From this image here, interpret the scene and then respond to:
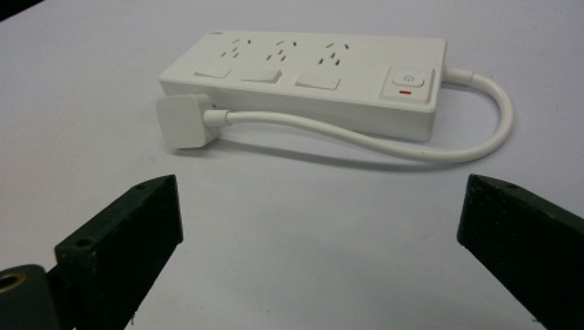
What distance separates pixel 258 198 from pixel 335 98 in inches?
3.13

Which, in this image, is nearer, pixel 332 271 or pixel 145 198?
pixel 145 198

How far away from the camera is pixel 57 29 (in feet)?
1.469

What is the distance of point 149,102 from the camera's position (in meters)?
0.267

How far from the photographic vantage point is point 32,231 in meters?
0.187

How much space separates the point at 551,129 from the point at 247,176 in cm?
18.4

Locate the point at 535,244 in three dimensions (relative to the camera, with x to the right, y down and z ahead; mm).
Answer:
(57, 19, 70)

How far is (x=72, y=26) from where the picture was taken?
0.442m

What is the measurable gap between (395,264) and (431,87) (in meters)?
0.110

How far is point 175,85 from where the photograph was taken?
0.796 feet

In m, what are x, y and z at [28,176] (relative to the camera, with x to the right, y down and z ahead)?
(-0.198, 0.009, 0.224)

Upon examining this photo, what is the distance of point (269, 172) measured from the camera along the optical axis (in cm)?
18.9

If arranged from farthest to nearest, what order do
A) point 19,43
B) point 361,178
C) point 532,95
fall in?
point 19,43 > point 532,95 > point 361,178

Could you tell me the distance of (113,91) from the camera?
11.46 inches

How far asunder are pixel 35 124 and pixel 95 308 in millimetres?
297

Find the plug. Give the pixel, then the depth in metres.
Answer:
(183,120), 0.198 metres

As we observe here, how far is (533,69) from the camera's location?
8.44 inches

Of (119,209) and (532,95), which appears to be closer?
(119,209)
